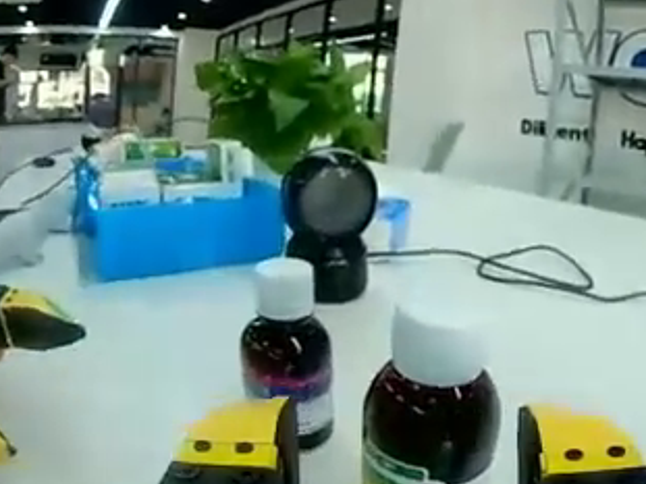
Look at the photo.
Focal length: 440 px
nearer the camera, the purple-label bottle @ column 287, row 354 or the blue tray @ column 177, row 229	purple-label bottle
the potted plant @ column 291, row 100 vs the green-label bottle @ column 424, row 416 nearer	green-label bottle
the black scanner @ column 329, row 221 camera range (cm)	39.5
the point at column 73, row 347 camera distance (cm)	30.0
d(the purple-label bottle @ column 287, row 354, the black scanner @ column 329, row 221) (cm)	20.4
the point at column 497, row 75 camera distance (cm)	273.0
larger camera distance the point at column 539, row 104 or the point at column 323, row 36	point at column 323, row 36
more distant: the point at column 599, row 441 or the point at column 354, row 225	point at column 354, row 225
